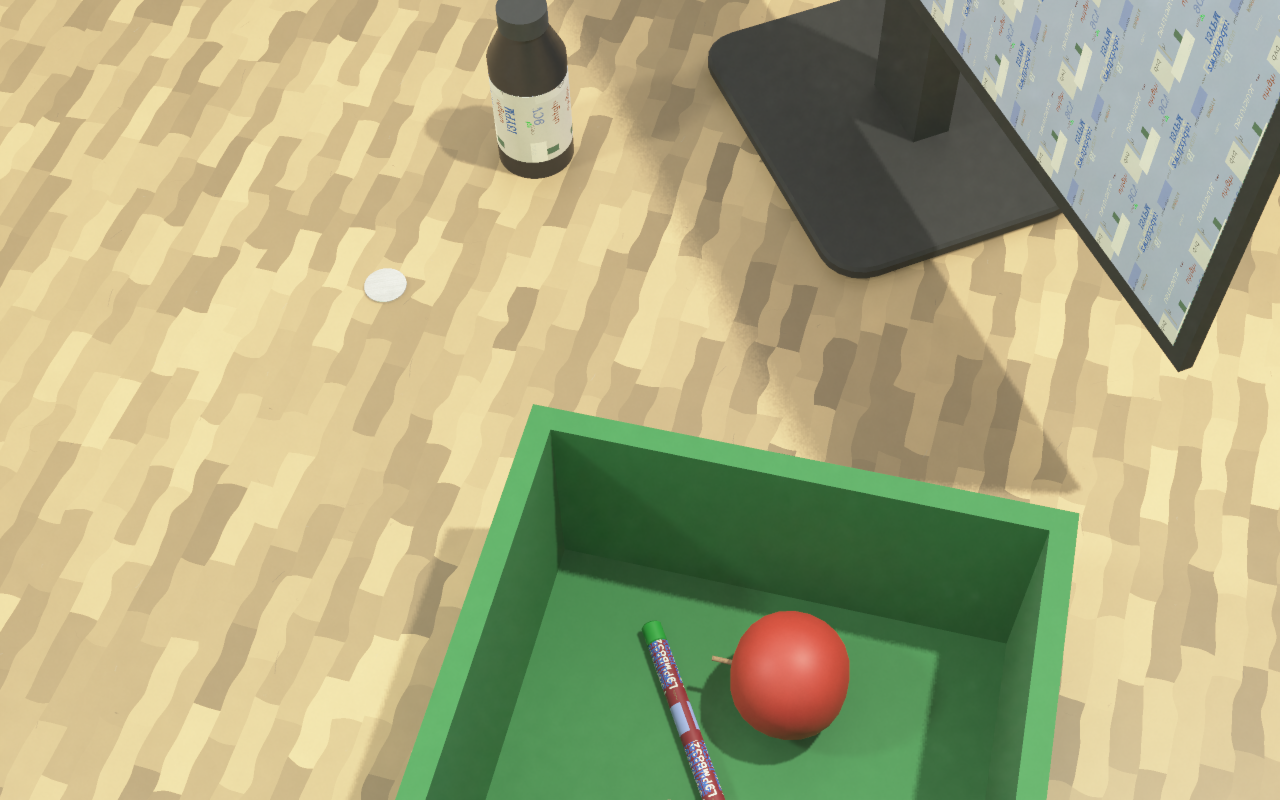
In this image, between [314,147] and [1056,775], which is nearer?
[1056,775]

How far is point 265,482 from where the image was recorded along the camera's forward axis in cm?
89.5

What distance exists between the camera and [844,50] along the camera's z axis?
3.487 feet

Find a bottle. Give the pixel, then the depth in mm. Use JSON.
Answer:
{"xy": [530, 90], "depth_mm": 954}

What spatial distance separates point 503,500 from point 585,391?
0.19m

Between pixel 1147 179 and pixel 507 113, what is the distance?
39.4 centimetres

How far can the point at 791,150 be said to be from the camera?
1.01 meters

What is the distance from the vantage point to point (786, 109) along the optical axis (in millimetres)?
1034

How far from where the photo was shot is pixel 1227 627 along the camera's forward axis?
0.83 metres

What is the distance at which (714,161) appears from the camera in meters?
1.02

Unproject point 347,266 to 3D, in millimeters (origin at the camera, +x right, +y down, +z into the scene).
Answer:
(-178, -81, 981)

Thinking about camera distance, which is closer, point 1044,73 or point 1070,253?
point 1044,73

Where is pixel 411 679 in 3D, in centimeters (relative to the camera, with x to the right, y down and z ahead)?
(-11.7, 14.3, 82.6)

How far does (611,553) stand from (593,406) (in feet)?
0.33

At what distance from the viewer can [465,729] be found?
713 mm

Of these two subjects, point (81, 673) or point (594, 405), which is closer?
point (81, 673)

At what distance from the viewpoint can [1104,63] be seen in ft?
2.47

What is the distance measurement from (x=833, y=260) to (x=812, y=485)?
249 millimetres
